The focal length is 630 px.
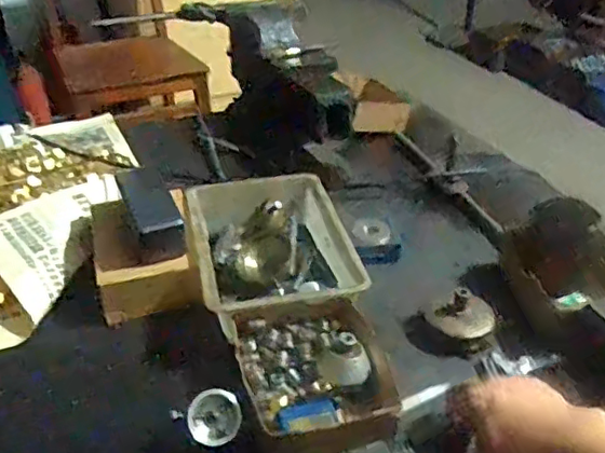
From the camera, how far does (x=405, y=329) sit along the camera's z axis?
2.325 feet

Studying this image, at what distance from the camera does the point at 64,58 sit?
2.008 meters

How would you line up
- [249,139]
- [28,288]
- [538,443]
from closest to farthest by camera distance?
[538,443] → [28,288] → [249,139]

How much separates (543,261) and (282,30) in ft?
1.971

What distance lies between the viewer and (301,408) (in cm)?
58.2

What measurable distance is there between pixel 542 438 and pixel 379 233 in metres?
0.411

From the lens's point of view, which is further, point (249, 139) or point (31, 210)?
point (249, 139)

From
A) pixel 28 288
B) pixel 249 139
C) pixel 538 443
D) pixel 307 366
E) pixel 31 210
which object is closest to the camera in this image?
pixel 538 443

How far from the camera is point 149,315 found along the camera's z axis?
2.299 ft

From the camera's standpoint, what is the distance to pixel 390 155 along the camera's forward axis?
3.421ft

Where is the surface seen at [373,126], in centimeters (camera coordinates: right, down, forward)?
(12.0, -16.9, 105.6)

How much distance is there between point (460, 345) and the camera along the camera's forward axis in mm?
674

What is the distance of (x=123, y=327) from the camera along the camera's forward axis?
2.263ft

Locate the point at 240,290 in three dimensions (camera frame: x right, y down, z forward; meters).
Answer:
(-0.071, 0.074, 0.720)

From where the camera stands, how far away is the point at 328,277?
755mm

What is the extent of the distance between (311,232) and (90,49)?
148.4cm

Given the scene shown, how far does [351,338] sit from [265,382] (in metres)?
0.095

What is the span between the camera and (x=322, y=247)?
0.785 m

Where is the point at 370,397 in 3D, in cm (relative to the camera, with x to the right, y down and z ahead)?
(6.3, 16.0, 58.5)

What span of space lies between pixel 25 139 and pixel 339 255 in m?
0.561

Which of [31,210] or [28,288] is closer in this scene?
[28,288]

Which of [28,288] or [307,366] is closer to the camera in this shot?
[307,366]

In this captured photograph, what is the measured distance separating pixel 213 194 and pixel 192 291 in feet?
0.541
